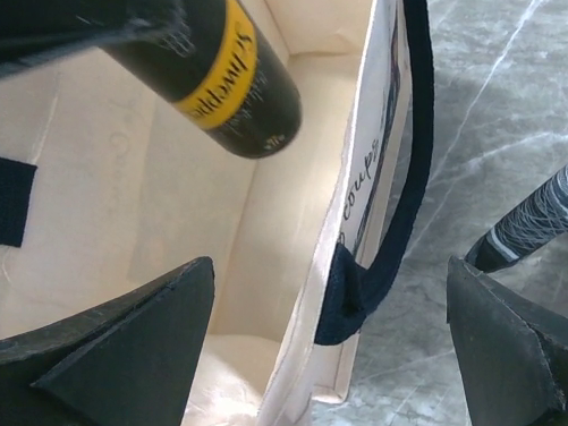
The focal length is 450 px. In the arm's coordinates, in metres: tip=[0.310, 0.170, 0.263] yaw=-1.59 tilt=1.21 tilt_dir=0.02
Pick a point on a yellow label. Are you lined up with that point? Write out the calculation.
Yellow label: at (212, 103)
Spot straight below the gripper: (332, 276)
Offset right in the picture ≈ -0.055 m
Offset up in the picture ≈ 0.078 m
Picture right, in the arm's axes = (cos(yaw), sin(yaw)) = (cos(-1.59), sin(-1.59)) = (-0.019, -1.000)
Picture up, in the arm's axes = (-sin(yaw), cos(yaw)) = (1.000, -0.019)
Move = offset right × picture right + offset up × picture up = -0.055 × (-0.019, -1.000) + 0.078 × (1.000, -0.019) = (0.079, 0.054) m
Goal = tip + move = (0.310, 0.170) + (0.079, 0.054) = (0.389, 0.224) m
Distance to move = √(0.079² + 0.054²) = 0.096 m
Lined up (within 0.02 m)? 0.096 ≥ 0.02, so no
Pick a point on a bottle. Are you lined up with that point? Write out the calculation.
Bottle: at (217, 69)
Spot straight below the gripper: (332, 276)
Offset right in the picture ≈ -0.047 m
Offset up in the picture ≈ 0.083 m
Picture right, in the arm's axes = (cos(yaw), sin(yaw)) = (cos(-1.59), sin(-1.59)) = (-0.019, -1.000)
Picture up, in the arm's axes = (-sin(yaw), cos(yaw)) = (1.000, -0.019)
Move = offset right × picture right + offset up × picture up = -0.047 × (-0.019, -1.000) + 0.083 × (1.000, -0.019) = (0.084, 0.045) m
Goal = tip + move = (0.310, 0.170) + (0.084, 0.045) = (0.394, 0.215) m
Distance to move = √(0.084² + 0.045²) = 0.095 m
Lined up (within 0.02 m)? 0.095 ≥ 0.02, so no
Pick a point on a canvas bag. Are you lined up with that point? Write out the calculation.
Canvas bag: at (136, 196)
Spot straight below the gripper: (332, 276)
Offset right in the picture ≈ -0.139 m
Offset up in the picture ≈ 0.071 m
Picture right, in the arm's axes = (cos(yaw), sin(yaw)) = (cos(-1.59), sin(-1.59)) = (-0.019, -1.000)
Picture up, in the arm's axes = (-sin(yaw), cos(yaw)) = (1.000, -0.019)
Move = offset right × picture right + offset up × picture up = -0.139 × (-0.019, -1.000) + 0.071 × (1.000, -0.019) = (0.074, 0.138) m
Goal = tip + move = (0.310, 0.170) + (0.074, 0.138) = (0.384, 0.308) m
Distance to move = √(0.074² + 0.138²) = 0.157 m
Lined up (within 0.02 m)? 0.157 ≥ 0.02, so no
